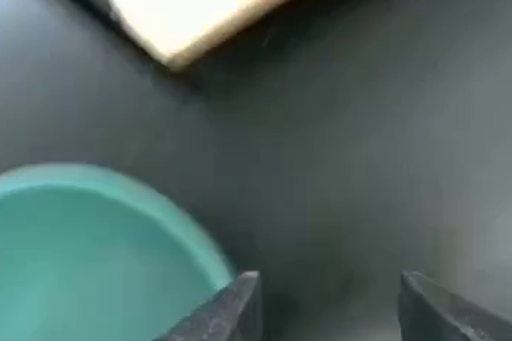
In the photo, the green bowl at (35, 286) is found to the left of the gripper.
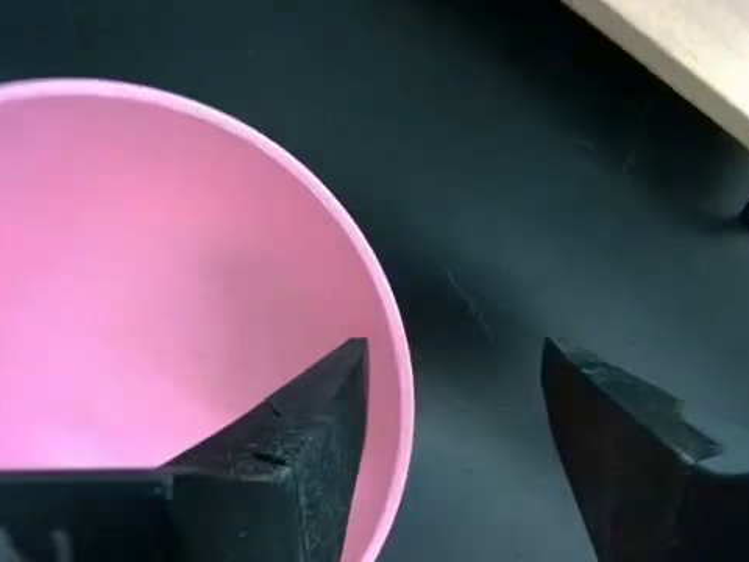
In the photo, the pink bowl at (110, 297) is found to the left of the gripper.
